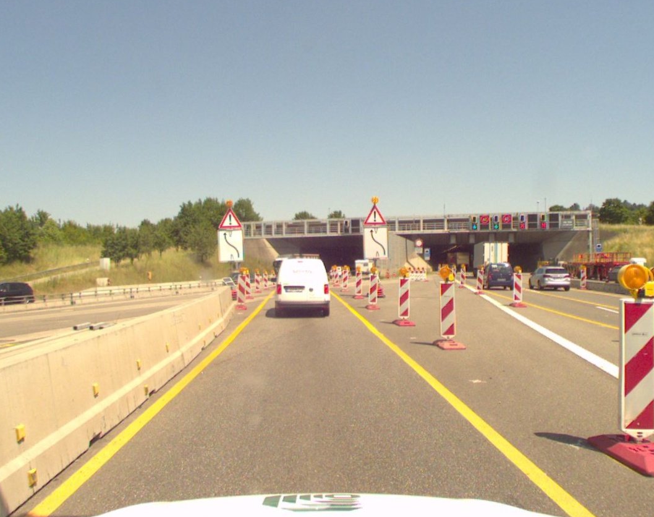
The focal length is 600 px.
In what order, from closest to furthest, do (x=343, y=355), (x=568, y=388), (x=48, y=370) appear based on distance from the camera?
(x=48, y=370) < (x=568, y=388) < (x=343, y=355)

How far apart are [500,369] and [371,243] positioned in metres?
21.3

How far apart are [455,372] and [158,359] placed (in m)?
4.25

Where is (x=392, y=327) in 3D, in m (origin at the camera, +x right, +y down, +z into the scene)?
(1.71, 1.80, 15.98)

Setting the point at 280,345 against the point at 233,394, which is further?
the point at 280,345

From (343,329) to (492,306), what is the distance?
10.2m

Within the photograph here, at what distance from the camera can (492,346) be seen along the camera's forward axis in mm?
11880

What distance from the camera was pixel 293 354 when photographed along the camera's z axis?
1077 cm

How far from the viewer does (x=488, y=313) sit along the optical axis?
782 inches

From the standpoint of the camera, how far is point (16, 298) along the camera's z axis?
3183cm

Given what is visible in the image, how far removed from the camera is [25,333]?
599 inches

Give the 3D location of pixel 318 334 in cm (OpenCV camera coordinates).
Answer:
(-22, 174, 1377)

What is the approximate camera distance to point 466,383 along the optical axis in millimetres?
7950

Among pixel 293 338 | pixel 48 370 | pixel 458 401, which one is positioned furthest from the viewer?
pixel 293 338

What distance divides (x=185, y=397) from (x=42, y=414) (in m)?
2.75

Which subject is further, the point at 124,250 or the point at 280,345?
the point at 124,250

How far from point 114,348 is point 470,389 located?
429cm

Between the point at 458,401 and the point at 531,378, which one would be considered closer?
the point at 458,401

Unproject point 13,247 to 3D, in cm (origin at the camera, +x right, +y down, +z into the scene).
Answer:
(-4131, -140, 7709)

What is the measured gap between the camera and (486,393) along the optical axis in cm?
735

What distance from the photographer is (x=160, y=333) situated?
8230mm

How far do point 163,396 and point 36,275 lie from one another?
7772cm

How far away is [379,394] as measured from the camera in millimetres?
7338
